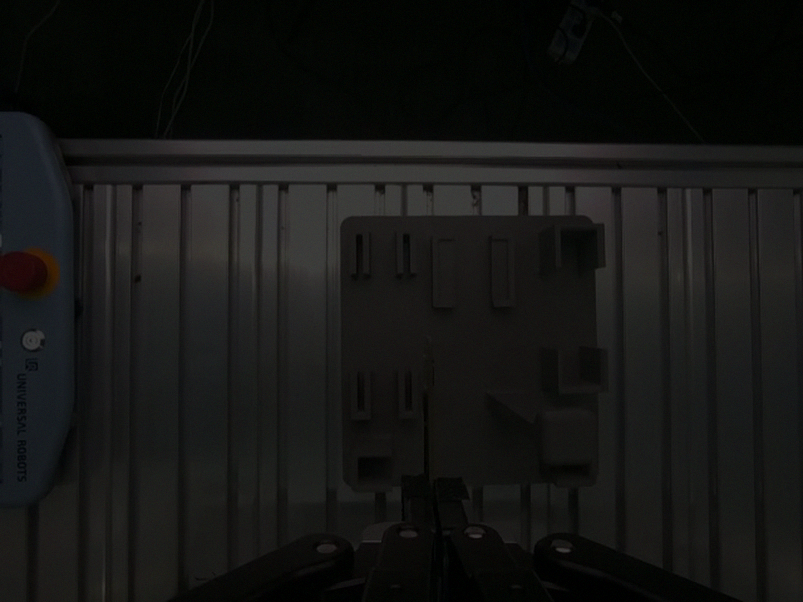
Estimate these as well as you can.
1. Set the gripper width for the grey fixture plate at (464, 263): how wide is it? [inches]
It measures about 8.0 inches.
